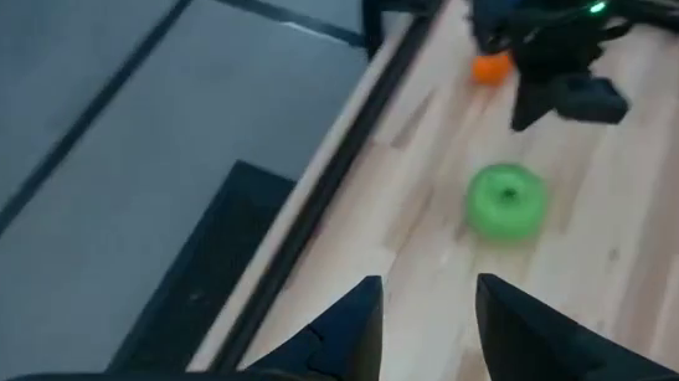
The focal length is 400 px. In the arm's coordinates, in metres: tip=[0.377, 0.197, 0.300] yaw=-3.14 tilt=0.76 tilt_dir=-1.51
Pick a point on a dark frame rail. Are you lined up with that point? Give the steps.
Dark frame rail: pixel (327, 183)
Going straight down, the gripper lands at: (424, 370)
Offset right in the image: about -0.104 m
Offset up in the image: about 0.200 m
Image right, in the arm's axes = (cos(yaw), sin(yaw)) = (cos(-3.14), sin(-3.14)) = (-1.000, -0.002)
Image up, in the arm's axes = (-sin(yaw), cos(yaw)) = (0.002, -1.000)
Move = offset right * image right + offset up * image up = -0.104 * (-1.000, -0.002) + 0.200 * (0.002, -1.000) = (0.104, -0.200) m
Goal = tip + move = (0.377, 0.197) + (0.104, -0.200) = (0.481, -0.003) m
Length of the move = sqrt(0.104^2 + (-0.200)^2) = 0.225 m
Lined up (within 0.02 m)? 0.225 >= 0.02, so no
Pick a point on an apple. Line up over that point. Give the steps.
Apple: pixel (507, 200)
Going straight down, the gripper lands at: (424, 370)
Offset right in the image: about 0.082 m
Offset up in the image: about 0.146 m
Image right, in the arm's axes = (cos(yaw), sin(yaw)) = (cos(-3.14), sin(-3.14)) = (-1.000, -0.002)
Image up, in the arm's axes = (-sin(yaw), cos(yaw)) = (0.002, -1.000)
Move = offset right * image right + offset up * image up = 0.082 * (-1.000, -0.002) + 0.146 * (0.002, -1.000) = (-0.082, -0.146) m
Goal = tip + move = (0.377, 0.197) + (-0.082, -0.146) = (0.295, 0.051) m
Length of the move = sqrt((-0.082)^2 + (-0.146)^2) = 0.167 m
Lined up to begin with (within 0.02 m)? 0.167 >= 0.02, so no
